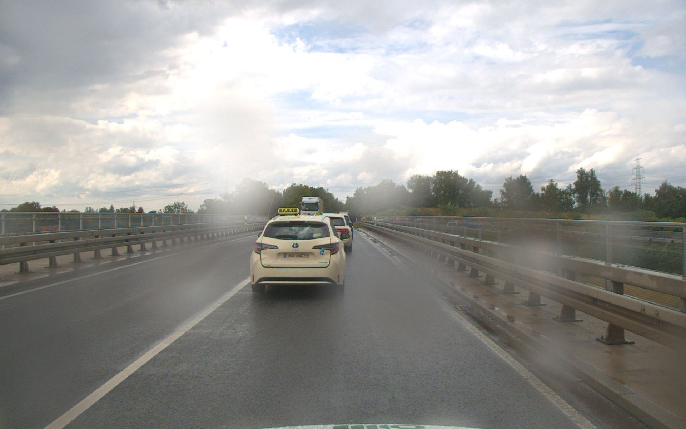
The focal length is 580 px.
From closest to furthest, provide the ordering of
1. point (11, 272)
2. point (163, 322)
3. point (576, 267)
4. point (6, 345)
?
1. point (6, 345)
2. point (576, 267)
3. point (163, 322)
4. point (11, 272)

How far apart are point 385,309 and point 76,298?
213 inches

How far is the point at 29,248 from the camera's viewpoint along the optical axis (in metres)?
12.6

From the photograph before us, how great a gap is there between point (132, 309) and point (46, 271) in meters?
6.00

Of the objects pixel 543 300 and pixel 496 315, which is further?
pixel 543 300

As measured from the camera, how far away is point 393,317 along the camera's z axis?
8.31 metres

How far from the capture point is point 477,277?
12.7 metres

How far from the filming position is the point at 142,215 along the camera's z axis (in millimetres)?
30476

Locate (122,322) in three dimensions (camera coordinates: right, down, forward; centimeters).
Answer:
(-315, 148, 803)

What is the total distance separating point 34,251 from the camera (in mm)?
12884

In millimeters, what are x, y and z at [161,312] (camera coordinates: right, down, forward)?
(-2864, 1479, 8816)

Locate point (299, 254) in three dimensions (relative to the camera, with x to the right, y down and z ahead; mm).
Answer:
(-836, 710, 9931)

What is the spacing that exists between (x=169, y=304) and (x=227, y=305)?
94 centimetres

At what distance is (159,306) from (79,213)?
1555 centimetres

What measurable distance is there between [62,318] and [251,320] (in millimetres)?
2692

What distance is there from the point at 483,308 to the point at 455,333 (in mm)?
2051

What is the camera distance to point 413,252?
20954mm

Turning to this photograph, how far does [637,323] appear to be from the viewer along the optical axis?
5.44 m

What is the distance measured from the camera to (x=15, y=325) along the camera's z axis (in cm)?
764

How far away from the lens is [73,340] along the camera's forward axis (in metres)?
6.82

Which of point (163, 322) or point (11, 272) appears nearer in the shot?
point (163, 322)

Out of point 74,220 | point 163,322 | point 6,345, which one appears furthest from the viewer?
point 74,220

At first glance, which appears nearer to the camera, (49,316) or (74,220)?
(49,316)
